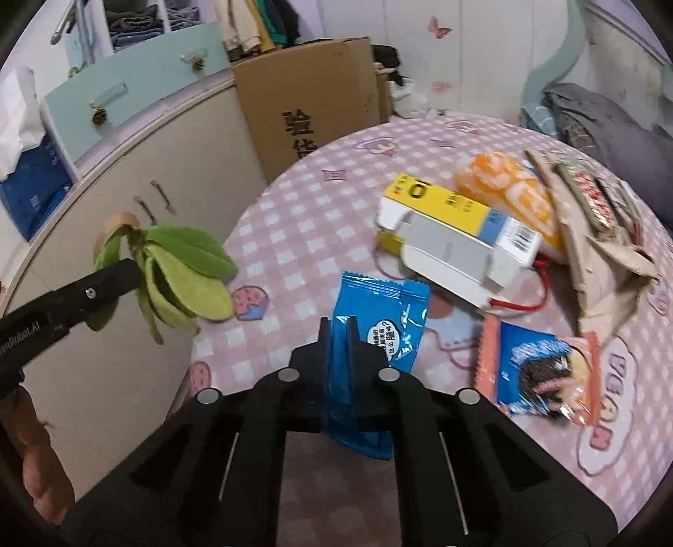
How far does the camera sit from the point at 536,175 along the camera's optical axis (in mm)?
130

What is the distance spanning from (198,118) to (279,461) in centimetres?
90.9

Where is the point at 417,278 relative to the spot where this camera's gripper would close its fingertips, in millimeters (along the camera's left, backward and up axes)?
(-48, -28, 24)

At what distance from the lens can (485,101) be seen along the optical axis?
3.493ft

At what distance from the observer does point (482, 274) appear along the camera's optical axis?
12.1 centimetres

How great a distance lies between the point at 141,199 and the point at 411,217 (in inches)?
27.89

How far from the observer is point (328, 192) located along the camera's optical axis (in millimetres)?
231

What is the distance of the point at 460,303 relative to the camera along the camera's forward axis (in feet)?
0.462

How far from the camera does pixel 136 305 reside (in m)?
0.566

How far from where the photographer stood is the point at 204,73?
68.7 centimetres

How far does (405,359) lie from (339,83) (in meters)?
0.810

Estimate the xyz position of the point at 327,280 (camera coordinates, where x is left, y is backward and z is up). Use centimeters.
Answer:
(0.7, -16.7, -1.4)

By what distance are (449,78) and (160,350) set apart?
1763 millimetres

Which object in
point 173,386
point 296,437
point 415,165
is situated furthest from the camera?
point 173,386

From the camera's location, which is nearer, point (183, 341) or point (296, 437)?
point (296, 437)

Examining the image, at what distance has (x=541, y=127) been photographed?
33.78 inches

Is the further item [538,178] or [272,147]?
[272,147]

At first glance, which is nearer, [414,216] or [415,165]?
[414,216]

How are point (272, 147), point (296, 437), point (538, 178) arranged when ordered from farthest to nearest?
point (272, 147) > point (538, 178) > point (296, 437)

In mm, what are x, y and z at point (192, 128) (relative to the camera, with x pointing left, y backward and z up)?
(462, -655, 413)

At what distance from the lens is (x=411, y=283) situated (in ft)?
0.453

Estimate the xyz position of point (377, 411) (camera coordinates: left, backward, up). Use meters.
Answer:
(-0.012, -0.066, -0.045)

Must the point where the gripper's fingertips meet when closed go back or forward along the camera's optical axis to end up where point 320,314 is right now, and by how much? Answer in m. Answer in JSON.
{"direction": "forward", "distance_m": 0.022}

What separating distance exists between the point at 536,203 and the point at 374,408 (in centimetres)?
14.4

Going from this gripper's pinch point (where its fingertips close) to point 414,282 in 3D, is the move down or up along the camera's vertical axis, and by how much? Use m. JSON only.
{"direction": "up", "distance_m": 0.023}

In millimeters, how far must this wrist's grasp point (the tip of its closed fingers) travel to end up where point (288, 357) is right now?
35

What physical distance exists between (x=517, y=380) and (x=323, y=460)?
0.100 m
